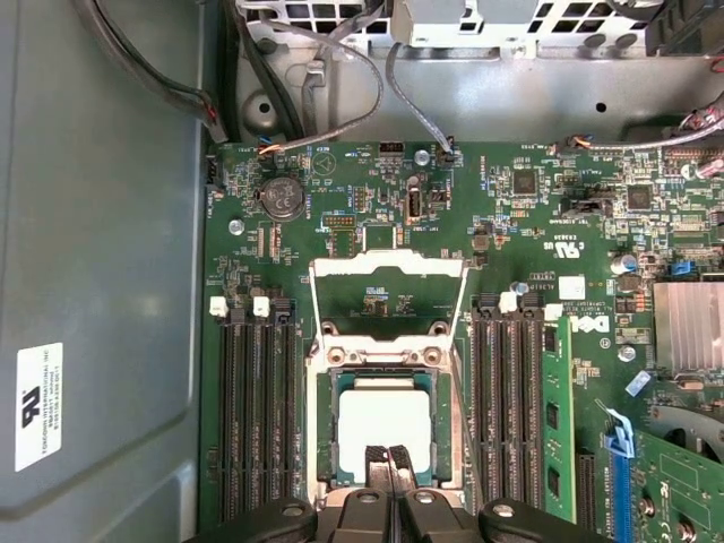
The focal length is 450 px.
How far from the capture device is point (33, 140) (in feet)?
0.38

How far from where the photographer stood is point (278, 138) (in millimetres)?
248

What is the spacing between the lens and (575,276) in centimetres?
22.4

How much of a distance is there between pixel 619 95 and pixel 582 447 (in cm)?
18.8

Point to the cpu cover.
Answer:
(391, 265)

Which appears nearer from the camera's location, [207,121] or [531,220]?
[207,121]

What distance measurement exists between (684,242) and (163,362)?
0.26m

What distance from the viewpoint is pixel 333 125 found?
0.810ft

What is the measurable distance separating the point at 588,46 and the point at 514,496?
24.1 centimetres

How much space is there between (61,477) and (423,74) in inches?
9.46

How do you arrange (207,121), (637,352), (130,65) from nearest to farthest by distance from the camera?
(130,65) < (207,121) < (637,352)

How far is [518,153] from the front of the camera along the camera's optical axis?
229 millimetres

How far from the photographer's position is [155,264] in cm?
18.3

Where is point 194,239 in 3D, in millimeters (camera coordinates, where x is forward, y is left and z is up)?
(220, 83, 19)

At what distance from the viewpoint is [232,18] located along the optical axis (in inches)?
9.54

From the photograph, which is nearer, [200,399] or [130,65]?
[130,65]

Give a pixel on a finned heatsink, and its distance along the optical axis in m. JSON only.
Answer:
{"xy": [688, 329], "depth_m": 0.209}

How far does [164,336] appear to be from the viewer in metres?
0.19

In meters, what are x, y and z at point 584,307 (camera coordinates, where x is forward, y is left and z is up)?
(0.223, -0.111, -0.015)

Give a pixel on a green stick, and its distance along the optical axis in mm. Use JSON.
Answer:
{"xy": [556, 419], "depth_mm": 199}
